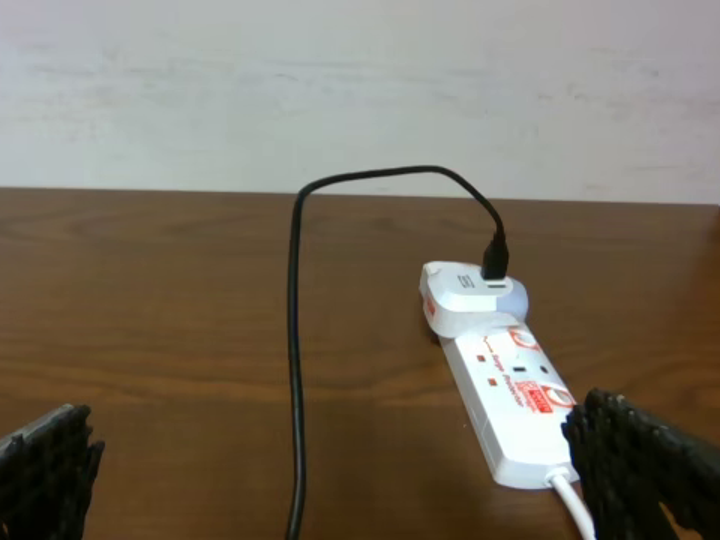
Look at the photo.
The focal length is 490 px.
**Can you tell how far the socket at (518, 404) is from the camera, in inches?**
11.9 inches

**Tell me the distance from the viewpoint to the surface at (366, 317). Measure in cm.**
39.9 centimetres

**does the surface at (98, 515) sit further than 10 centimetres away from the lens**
yes

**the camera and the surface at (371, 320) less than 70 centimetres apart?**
yes

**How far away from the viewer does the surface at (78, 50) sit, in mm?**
497 millimetres

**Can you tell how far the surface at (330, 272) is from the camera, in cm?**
45.3 centimetres

